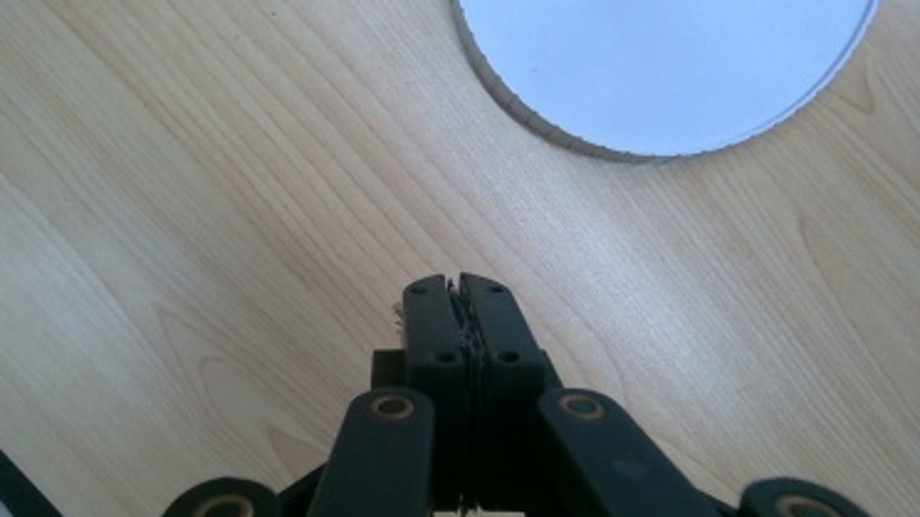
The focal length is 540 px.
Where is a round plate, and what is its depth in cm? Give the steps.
Pixel: (641, 75)
Edges: (481, 75), (832, 75)
Apparent size = 832 − 481 = 351 px
Physical size ≈ 13.8 cm
Distance from the camera = focal length × physical size / apparent size = 540 × 13.8 / 351 = 21.2 cm
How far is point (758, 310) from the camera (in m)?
0.228
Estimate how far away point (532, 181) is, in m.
0.227
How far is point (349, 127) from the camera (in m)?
0.228
